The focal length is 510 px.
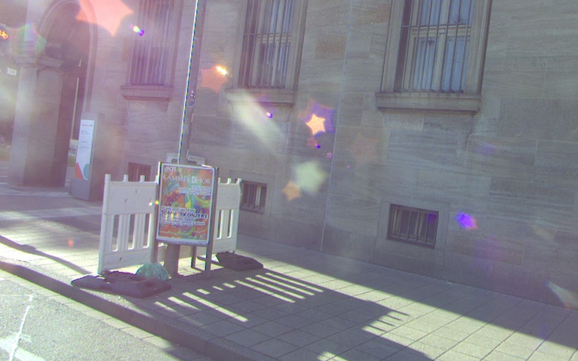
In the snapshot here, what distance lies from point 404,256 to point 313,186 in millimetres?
2057

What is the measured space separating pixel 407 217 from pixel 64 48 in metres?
11.7

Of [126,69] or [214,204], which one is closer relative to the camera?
[214,204]

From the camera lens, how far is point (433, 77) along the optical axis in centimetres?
729

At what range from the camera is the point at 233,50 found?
32.9ft

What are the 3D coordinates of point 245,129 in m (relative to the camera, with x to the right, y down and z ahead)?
(-0.77, -0.91, 9.69)

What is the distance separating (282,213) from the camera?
9.00 meters

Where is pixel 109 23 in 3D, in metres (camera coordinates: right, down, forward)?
(-4.15, -3.57, 12.78)

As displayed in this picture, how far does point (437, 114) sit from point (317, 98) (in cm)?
228

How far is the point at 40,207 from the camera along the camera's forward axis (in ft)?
36.5

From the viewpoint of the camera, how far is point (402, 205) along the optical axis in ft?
24.6

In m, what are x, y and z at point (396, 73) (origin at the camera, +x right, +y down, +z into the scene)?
(1.67, -1.60, 7.65)

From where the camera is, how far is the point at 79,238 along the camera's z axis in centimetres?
824

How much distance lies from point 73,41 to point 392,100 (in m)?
11.4

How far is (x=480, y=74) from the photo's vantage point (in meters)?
6.78

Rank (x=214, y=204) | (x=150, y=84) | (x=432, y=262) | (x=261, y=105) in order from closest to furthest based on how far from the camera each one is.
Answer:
(x=214, y=204) → (x=432, y=262) → (x=261, y=105) → (x=150, y=84)

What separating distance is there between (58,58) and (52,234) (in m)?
8.19

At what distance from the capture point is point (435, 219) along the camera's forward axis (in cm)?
735

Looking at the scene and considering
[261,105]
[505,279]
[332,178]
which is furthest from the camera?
[261,105]

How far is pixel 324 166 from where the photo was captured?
27.8 ft

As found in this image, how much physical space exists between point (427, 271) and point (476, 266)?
75 cm

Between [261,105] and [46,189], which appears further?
[46,189]

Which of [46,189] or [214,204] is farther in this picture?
[46,189]
